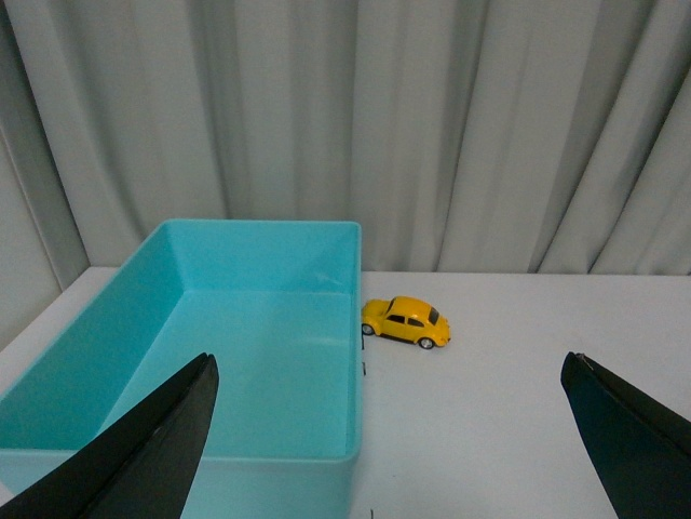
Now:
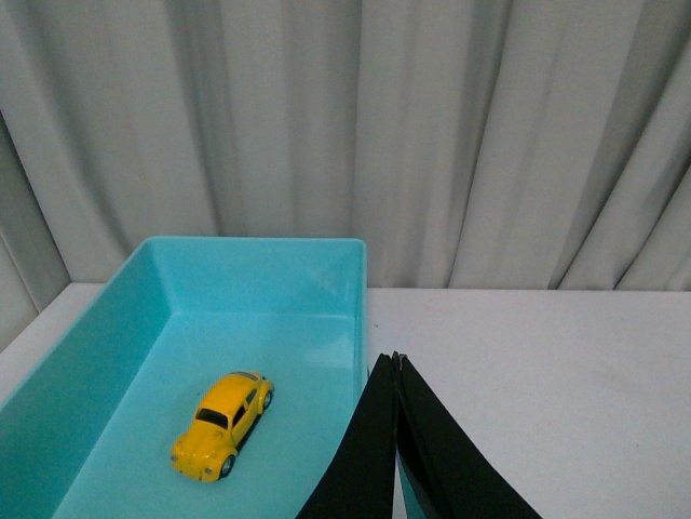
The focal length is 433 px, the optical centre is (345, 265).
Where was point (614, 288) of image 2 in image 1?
[588, 272]
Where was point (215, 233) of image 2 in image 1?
[225, 216]
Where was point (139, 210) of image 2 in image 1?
[156, 197]
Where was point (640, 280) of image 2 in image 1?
[611, 264]
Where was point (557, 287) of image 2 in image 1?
[536, 271]
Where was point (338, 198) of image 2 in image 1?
[336, 186]
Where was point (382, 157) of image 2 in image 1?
[376, 148]
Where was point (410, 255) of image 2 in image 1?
[401, 240]
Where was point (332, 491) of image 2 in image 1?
on the gripper
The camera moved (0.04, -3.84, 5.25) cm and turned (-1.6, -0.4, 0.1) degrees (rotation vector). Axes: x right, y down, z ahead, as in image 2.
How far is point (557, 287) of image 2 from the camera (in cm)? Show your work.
Match in image 1: (536, 271)
Lens distortion: small
With the camera's turn undone = (536, 271) rotated by (1.6, 0.4, -0.1) degrees = (540, 259)
Shift in y = 259 - 287 = -28 px
Pixels from centre = 259 - 265 = -6 px
Depth = (focal length * move down - pixels from centre * move ahead) / shift = (433 * (-3.84) - (-6) * 5.25) / (-28) = (-1662.72 - (-31.5)) / (-28) = -1631.22 / (-28) = 58.3 cm
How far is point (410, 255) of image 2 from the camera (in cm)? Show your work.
Match in image 1: (401, 240)
Lens distortion: small
With the camera's turn undone = (401, 240) rotated by (1.6, 0.4, -0.1) degrees = (404, 228)
Shift in y = 228 - 255 = -27 px
Pixels from centre = 228 - 265 = -37 px
Depth = (focal length * move down - pixels from centre * move ahead) / shift = (433 * (-3.84) - (-37) * 5.25) / (-27) = (-1662.72 - (-194.25)) / (-27) = -1468.47 / (-27) = 54.4 cm
